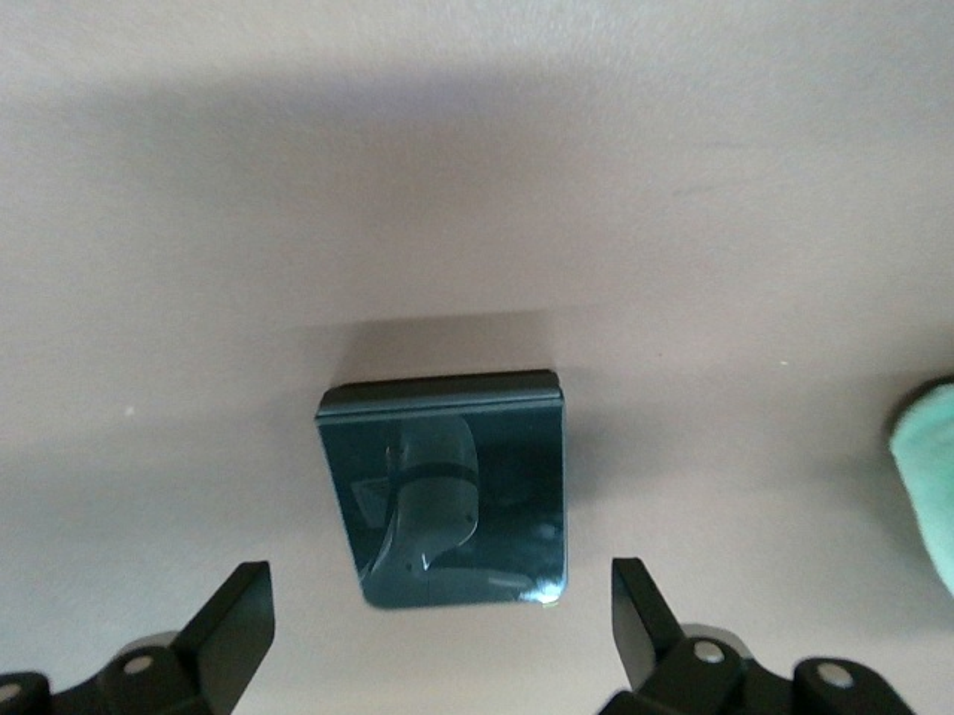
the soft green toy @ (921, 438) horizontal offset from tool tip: Right: 5.6 inches
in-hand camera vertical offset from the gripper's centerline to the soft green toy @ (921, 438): Up: 1.4 inches
